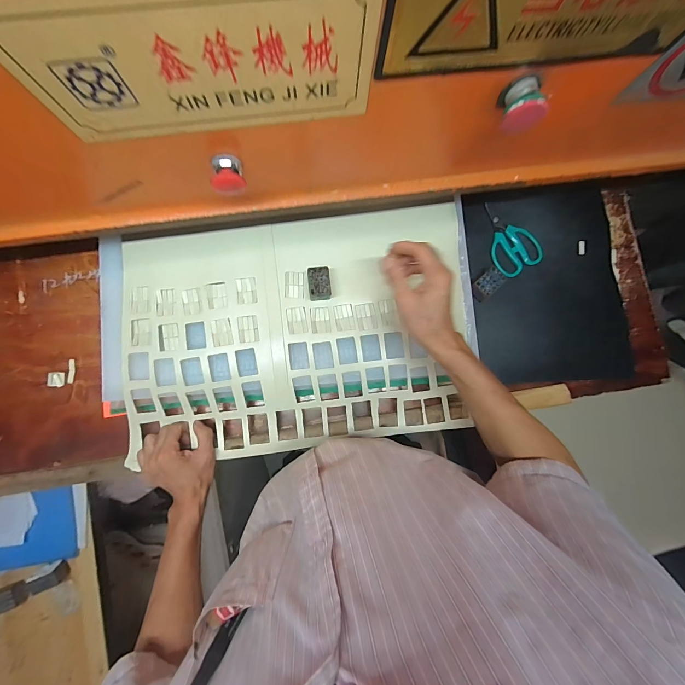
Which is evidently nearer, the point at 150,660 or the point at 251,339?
the point at 150,660

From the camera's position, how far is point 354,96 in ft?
0.992

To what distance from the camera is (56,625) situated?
70.0 centimetres

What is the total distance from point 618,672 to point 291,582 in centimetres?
21.1

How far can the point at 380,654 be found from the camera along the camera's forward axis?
0.187m

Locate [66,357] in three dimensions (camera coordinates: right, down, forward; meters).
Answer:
(-0.461, 0.025, 0.547)

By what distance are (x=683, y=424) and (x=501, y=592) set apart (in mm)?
1369

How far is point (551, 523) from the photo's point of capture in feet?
0.930

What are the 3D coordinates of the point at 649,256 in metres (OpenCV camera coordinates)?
(0.959, -0.268, 1.024)

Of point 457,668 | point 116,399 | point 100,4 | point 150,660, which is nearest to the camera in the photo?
point 457,668

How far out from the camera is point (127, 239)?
52.5 centimetres

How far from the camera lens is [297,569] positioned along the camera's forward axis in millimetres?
282

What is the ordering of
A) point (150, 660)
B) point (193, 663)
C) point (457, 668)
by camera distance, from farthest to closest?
point (150, 660)
point (193, 663)
point (457, 668)

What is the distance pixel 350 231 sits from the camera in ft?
2.048

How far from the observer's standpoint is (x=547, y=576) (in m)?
0.214

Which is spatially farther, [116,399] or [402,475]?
[116,399]

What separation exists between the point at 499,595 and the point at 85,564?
912 millimetres

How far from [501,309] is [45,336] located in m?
0.788

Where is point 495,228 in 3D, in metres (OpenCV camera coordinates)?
(0.281, -0.209, 0.602)

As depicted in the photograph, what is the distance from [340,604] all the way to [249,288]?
1.428 feet

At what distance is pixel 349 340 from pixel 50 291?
0.515 m

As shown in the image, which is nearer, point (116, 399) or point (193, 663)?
point (193, 663)

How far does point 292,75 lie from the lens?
0.887 feet
